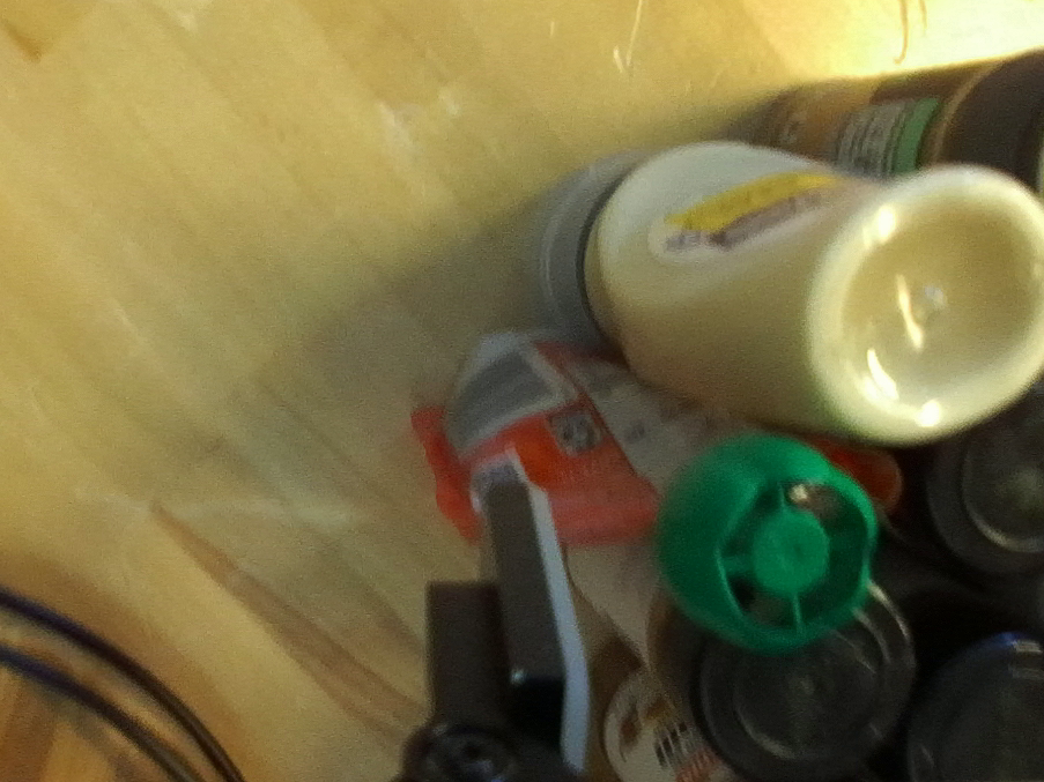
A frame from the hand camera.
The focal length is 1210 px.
In the real world, how wide is the green-capped bottle at (767, 541)? Answer in a sentence.
=> The green-capped bottle at (767, 541) is roughly 3.3 cm across.
Tell me the distance between the camera and the green-capped bottle at (767, 541). Answer in a sentence.
=> In camera coordinates, the green-capped bottle at (767, 541) has a depth of 17.6 cm.
